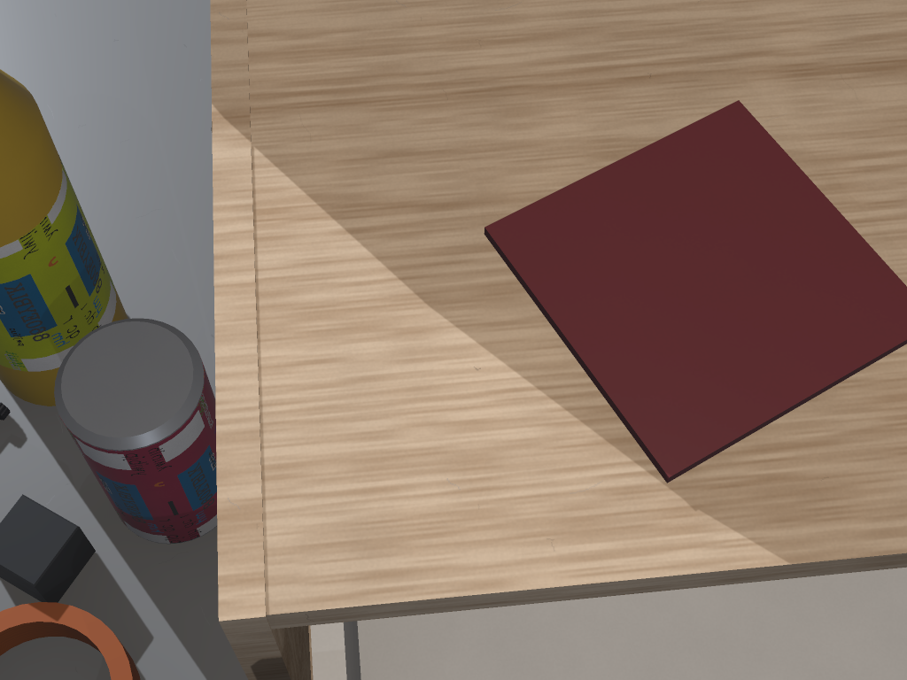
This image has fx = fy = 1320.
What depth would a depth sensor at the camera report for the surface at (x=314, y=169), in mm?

About 349 millimeters

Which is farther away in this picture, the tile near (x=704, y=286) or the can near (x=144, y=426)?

The can

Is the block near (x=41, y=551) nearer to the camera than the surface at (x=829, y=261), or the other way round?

The surface at (x=829, y=261)

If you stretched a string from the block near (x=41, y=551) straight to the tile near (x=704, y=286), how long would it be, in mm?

About 417 millimeters

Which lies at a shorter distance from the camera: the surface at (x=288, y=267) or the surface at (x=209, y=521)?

The surface at (x=288, y=267)

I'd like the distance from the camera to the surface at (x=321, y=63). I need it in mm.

About 367 millimeters

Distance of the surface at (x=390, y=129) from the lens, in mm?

About 355 millimeters

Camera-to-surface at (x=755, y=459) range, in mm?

About 308 millimeters

